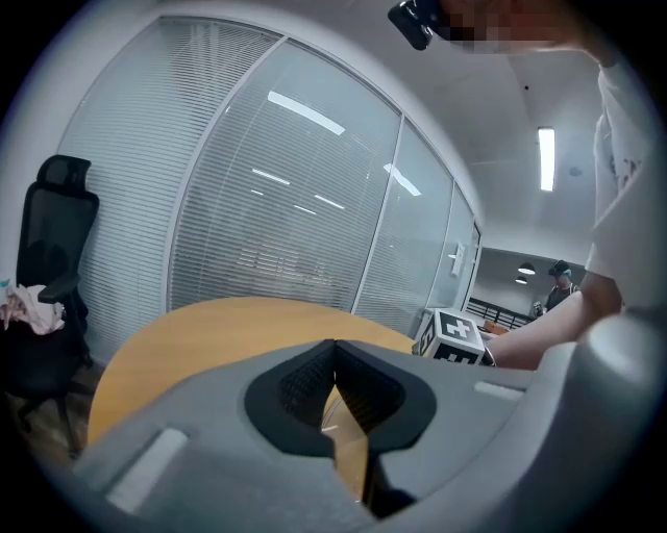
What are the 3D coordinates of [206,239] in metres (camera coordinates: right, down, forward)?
(-0.579, -0.108, 0.608)

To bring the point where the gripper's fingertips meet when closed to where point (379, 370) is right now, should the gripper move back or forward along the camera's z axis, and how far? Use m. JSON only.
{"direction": "back", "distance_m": 0.042}

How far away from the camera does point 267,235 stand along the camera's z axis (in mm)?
740

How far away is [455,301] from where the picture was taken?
2301 mm

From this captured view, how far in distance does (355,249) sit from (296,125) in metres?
0.814

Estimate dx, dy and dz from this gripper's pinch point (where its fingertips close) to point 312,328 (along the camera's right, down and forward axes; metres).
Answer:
(-0.087, 0.194, 0.460)

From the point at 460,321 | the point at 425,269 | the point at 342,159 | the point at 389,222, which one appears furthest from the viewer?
the point at 425,269

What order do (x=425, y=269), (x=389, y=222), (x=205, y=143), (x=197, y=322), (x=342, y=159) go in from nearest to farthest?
1. (x=197, y=322)
2. (x=205, y=143)
3. (x=342, y=159)
4. (x=389, y=222)
5. (x=425, y=269)

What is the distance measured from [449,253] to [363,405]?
2265 millimetres

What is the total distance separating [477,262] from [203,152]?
435.9 cm

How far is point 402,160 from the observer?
1.077m

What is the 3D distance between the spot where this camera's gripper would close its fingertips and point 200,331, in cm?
43.8

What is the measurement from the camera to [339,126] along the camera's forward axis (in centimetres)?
79.3

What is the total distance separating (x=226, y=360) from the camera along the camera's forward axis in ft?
0.905

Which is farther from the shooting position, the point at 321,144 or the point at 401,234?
the point at 401,234

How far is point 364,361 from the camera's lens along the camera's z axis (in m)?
0.078

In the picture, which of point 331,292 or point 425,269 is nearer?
point 331,292

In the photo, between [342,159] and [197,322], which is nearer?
[197,322]

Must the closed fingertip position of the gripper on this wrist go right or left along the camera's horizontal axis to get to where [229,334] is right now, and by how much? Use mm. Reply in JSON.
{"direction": "left", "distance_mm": 292}

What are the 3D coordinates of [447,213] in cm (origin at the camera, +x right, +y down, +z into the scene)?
(135.6, -58.7, 157.7)

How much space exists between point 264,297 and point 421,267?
140.1 centimetres

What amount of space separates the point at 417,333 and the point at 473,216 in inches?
91.04

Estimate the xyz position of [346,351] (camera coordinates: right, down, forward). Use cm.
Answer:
(0.9, 5.7, 9.4)

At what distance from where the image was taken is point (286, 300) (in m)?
0.785

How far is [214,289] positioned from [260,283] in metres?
0.232

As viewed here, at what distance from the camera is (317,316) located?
27.63 inches

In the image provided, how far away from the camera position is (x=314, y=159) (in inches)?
30.38
